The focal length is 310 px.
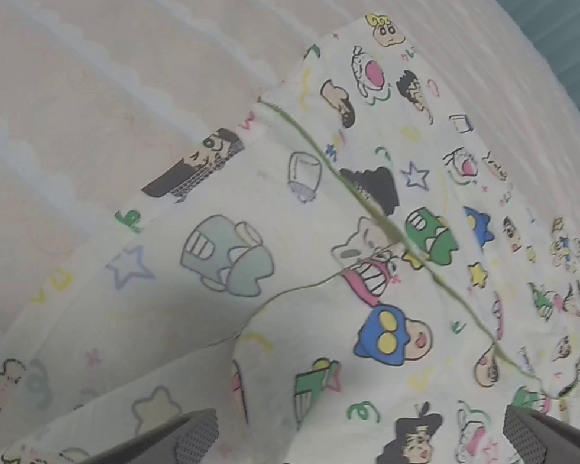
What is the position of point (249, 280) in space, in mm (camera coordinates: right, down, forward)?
(-21, 25, 159)

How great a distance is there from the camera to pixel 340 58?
9.92 inches

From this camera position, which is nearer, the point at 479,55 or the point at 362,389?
the point at 362,389

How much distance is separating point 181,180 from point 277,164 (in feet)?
0.188

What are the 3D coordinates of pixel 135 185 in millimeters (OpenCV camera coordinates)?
(-81, -25, 157)

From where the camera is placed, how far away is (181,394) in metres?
0.128

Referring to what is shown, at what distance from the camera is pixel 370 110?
24.2 cm

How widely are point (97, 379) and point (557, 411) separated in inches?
15.92

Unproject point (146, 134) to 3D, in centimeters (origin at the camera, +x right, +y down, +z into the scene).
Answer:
(-8.3, -5.6, 17.1)

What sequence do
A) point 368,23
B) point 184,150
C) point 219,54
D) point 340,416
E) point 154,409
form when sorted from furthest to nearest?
point 368,23 > point 219,54 > point 184,150 > point 340,416 > point 154,409

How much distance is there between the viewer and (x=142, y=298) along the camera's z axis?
0.138 metres

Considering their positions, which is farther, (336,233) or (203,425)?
(336,233)

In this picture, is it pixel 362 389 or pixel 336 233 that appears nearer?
pixel 362 389

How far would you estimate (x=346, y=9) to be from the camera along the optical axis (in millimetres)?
296

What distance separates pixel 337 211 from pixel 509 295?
0.671ft

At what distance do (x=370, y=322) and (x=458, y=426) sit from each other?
0.111 meters

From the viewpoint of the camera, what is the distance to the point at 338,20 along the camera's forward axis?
0.281 metres

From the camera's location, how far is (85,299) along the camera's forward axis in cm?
12.8

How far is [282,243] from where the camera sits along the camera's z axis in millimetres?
172

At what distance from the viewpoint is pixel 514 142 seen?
1.208 feet

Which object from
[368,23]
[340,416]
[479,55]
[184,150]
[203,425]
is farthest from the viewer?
[479,55]

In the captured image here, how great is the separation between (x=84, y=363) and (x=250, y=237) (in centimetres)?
10.0

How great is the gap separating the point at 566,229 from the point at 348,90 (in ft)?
1.381
